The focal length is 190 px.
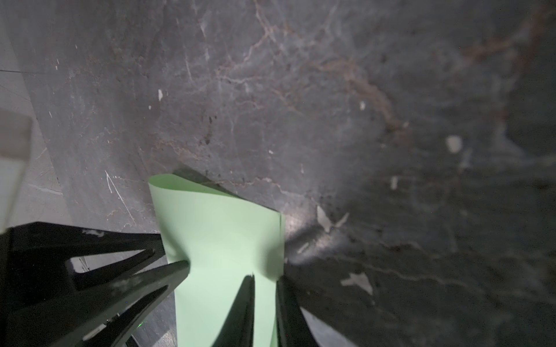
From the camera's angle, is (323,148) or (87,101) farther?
(87,101)

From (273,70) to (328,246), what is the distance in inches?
2.57

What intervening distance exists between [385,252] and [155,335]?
334 millimetres

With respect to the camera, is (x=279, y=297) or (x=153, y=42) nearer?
(x=279, y=297)

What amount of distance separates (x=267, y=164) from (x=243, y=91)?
3.0 centimetres

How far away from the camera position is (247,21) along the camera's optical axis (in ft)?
0.233

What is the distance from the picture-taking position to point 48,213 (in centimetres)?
48.6

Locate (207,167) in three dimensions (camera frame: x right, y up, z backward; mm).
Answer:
(-32, 3, -106)

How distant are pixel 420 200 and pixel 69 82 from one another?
31.1 centimetres

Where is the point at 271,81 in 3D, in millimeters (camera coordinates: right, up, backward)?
(2, 32, -72)

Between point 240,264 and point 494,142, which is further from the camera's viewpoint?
point 240,264

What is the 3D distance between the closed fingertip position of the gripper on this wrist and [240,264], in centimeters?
2.0

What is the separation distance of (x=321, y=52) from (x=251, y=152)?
4.4 cm

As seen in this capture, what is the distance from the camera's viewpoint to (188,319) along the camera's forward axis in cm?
16.3

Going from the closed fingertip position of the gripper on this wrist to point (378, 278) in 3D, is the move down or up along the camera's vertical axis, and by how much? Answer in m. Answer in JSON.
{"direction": "up", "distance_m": 0.017}

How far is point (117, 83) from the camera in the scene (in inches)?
5.58

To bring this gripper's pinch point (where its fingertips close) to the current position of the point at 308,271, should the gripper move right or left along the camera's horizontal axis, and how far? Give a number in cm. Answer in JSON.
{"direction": "right", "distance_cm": 1.9}

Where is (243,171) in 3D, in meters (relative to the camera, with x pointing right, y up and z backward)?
(-0.011, 0.001, -0.091)

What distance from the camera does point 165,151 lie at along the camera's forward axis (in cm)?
12.8

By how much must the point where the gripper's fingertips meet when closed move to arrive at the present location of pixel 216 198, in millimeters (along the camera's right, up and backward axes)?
(-27, 38, -12)

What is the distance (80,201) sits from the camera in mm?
338

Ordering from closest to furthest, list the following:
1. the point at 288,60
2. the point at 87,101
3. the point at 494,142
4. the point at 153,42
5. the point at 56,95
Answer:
1. the point at 494,142
2. the point at 288,60
3. the point at 153,42
4. the point at 87,101
5. the point at 56,95

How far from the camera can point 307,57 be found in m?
0.062

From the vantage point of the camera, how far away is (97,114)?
7.19 inches

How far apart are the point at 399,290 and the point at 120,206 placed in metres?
0.252

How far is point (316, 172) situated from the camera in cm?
7.0

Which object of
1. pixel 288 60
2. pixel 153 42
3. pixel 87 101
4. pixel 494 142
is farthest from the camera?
pixel 87 101
